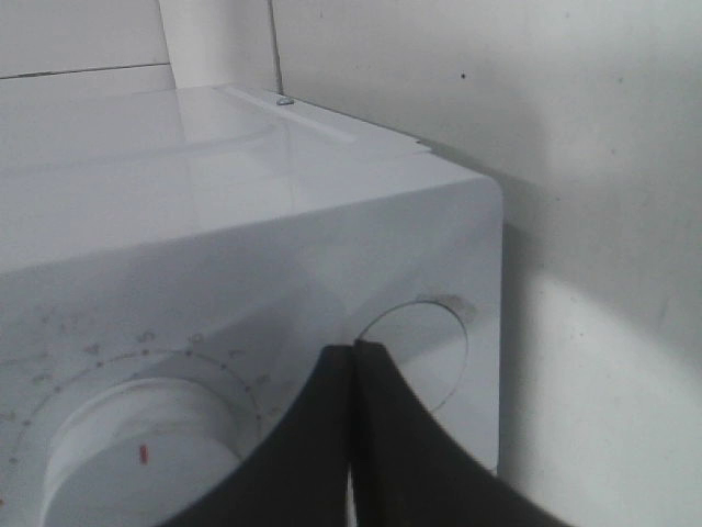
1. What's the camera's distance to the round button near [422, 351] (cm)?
14.6
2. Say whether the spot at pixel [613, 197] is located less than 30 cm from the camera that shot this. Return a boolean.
true
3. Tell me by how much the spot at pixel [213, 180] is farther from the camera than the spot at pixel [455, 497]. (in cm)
8.5
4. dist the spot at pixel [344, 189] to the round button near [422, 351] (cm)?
4.8
